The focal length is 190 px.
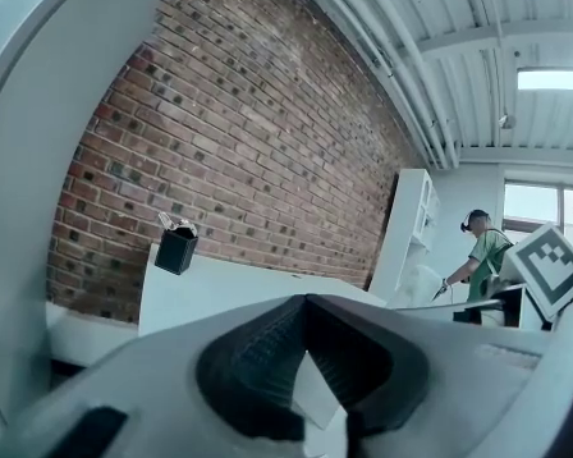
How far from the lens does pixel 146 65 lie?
1.686 feet

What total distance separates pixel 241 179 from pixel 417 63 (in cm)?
160.1

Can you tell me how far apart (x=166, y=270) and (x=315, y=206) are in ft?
2.900

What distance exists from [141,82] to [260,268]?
1008mm

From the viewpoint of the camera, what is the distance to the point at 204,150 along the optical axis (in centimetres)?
75.0

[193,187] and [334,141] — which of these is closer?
[193,187]

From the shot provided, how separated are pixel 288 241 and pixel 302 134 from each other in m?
0.622

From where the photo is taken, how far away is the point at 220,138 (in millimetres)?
776

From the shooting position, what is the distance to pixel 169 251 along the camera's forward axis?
541 millimetres

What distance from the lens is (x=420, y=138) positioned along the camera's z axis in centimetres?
192.0

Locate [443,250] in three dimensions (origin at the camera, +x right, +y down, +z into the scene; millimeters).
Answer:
(2096, 349, 2159)

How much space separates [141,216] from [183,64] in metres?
0.654

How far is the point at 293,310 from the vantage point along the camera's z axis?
102mm

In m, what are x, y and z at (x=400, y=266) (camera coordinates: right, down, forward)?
(0.990, 0.354, 1.531)

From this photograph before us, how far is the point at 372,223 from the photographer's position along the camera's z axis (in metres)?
1.644

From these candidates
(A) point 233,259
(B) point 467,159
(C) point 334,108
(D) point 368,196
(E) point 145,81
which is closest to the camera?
(E) point 145,81

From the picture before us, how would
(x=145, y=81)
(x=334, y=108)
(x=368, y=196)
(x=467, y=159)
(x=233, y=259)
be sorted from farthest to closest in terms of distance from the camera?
(x=467, y=159), (x=368, y=196), (x=334, y=108), (x=233, y=259), (x=145, y=81)

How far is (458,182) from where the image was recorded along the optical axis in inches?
83.13

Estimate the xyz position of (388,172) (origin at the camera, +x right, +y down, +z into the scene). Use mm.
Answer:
(989, -538, 1669)

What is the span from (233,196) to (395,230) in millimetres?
1460

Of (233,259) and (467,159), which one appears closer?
(233,259)

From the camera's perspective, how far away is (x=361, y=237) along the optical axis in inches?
61.75
